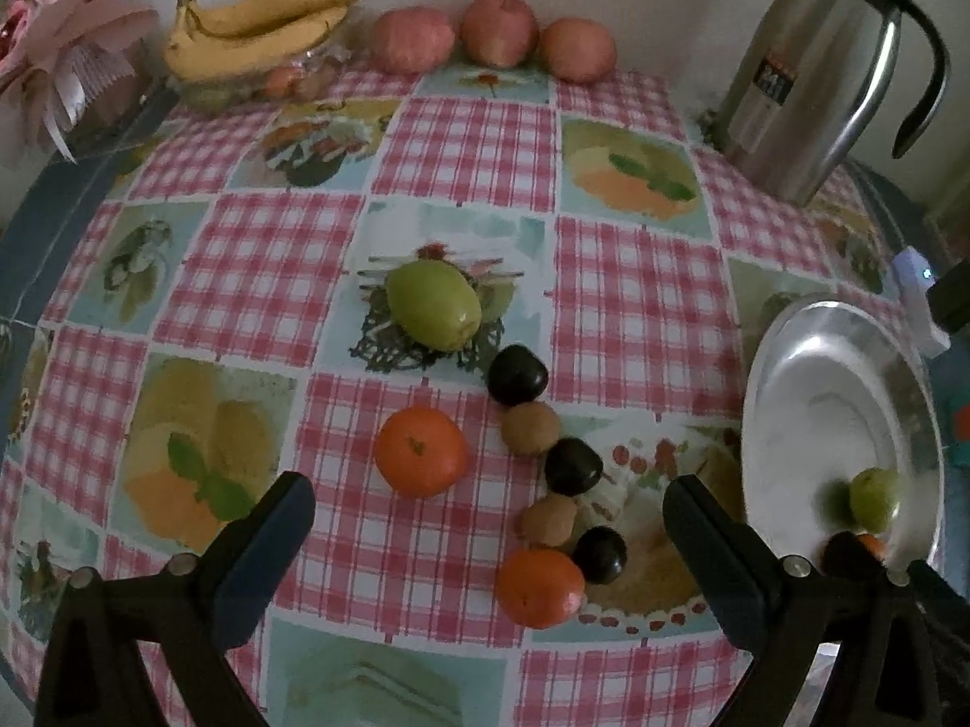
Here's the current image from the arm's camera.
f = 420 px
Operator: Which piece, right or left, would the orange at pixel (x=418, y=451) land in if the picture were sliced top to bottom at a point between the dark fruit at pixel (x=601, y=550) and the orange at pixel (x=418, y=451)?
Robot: Left.
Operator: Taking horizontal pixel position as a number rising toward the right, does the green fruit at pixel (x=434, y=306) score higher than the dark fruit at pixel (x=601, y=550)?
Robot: No.
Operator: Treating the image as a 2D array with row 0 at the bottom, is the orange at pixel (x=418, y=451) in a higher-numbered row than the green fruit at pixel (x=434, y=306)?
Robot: No.
